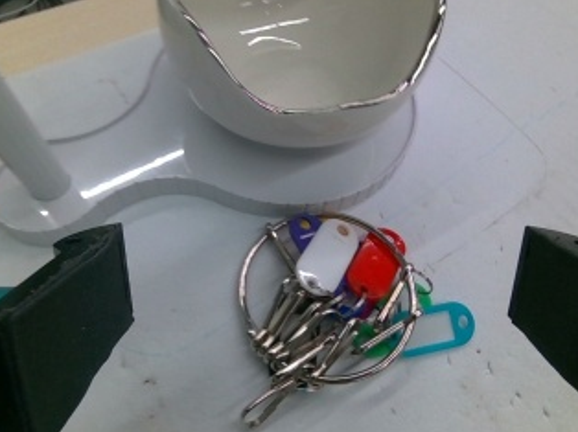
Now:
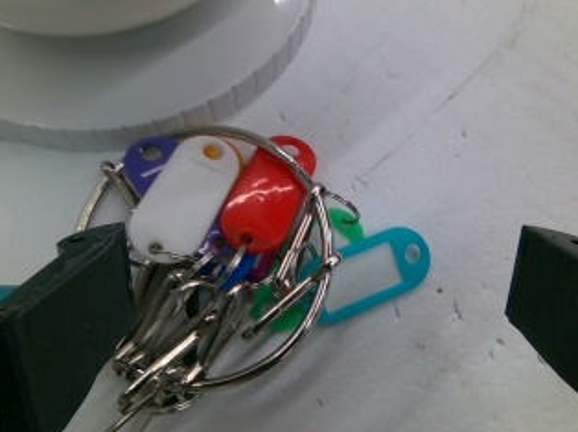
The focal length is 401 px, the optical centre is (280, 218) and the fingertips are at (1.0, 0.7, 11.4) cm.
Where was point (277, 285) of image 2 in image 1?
[377, 324]
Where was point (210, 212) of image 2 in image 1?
[342, 268]
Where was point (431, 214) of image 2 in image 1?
[476, 298]
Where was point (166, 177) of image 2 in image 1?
[316, 241]
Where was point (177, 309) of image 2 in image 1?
[313, 327]
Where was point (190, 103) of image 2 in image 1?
[330, 197]
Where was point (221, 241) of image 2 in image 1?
[347, 289]
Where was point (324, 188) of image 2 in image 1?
[413, 266]
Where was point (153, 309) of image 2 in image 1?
[299, 322]
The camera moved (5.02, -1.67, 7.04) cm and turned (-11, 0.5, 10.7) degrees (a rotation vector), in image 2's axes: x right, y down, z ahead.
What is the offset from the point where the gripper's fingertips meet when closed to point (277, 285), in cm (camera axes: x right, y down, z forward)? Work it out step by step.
Same point in image 1: (377, 324)
Lens distortion: small
With the camera's turn undone = (377, 324) rotated by (11, -0.5, -10.7) degrees = (381, 226)
Shift in x = 381 - 277 = 104 px
Pixels from centre = 381 - 280 = 101 px
Depth = (focal length · move right - pixels from centre · move ahead) / shift = (401 · 5.02 - 101 · 7.04) / 104 = (2013.02 - 711.04) / 104 = 1301.98 / 104 = 12.5 cm
Right of the camera = (x - centre x) · depth / focal length = (277 - 280) · 12.5 / 401 = -0.1 cm
Down from the camera = (y - centre y) · depth / focal length = (285 - 218) · 12.5 / 401 = 2.1 cm
From the fingertips = (right, down, depth) - fingertips = (-0.1, 2.1, 12.5) - (1.0, 0.7, 11.4) = (-1.1, 1.4, 1.1) cm
Would the fingertips close on that exact spot? maybe
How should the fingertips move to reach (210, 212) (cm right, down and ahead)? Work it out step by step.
Same point in image 1: (342, 268)
Lens distortion: small
With the camera's turn undone = (342, 268) rotated by (11, -0.5, -10.7) degrees = (339, 179)
Shift in x = 339 - 210 = 129 px
Pixels from centre = 339 - 280 = 59 px
Depth = (focal length · move right - pixels from centre · move ahead) / shift = (401 · 5.02 - 59 · 7.04) / 129 = (2013.02 - 415.36) / 129 = 1597.66 / 129 = 12.4 cm
Right of the camera = (x - centre x) · depth / focal length = (210 - 280) · 12.4 / 401 = -2.2 cm
Down from the camera = (y - centre y) · depth / focal length = (212 - 218) · 12.4 / 401 = -0.2 cm
From the fingertips = (right, down, depth) - fingertips = (-2.2, -0.2, 12.4) - (1.0, 0.7, 11.4) = (-3.2, -0.9, 1.0) cm
Would the fingertips close on that exact spot? maybe
